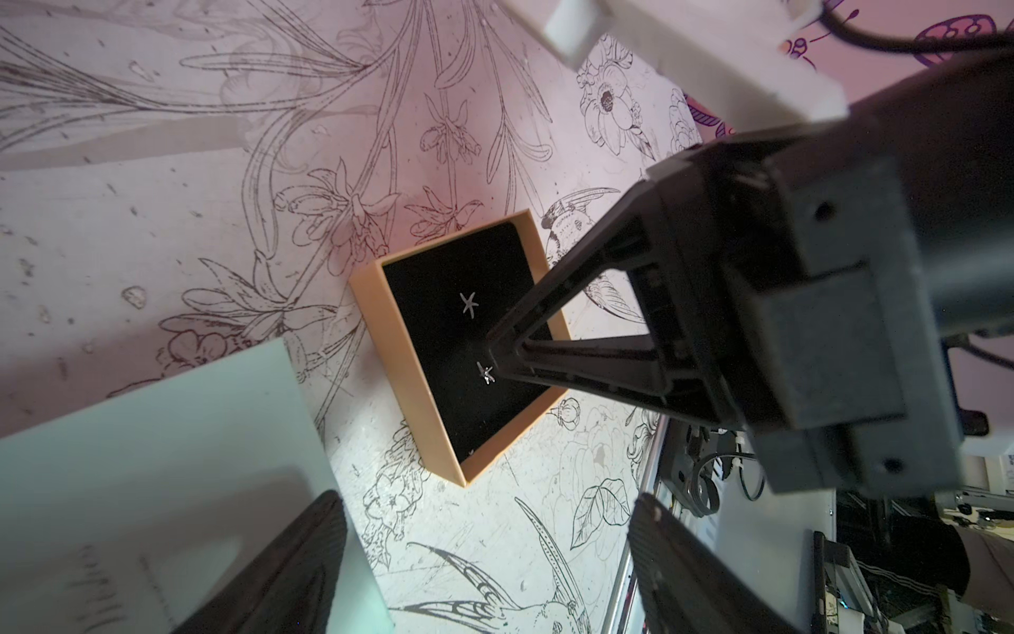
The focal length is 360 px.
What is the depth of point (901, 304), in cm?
6.0
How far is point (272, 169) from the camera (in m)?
0.14
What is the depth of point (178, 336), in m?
0.12
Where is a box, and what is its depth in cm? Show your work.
Location: (434, 294)
Endpoints: (437, 240), (516, 439)
Apparent span = √((516 − 437)² + (439 − 240)²) = 214 px
True span ≈ 9.1 cm
Distance from the camera = focal length × true span / apparent span = 360 × 9.1 / 214 = 15.3 cm
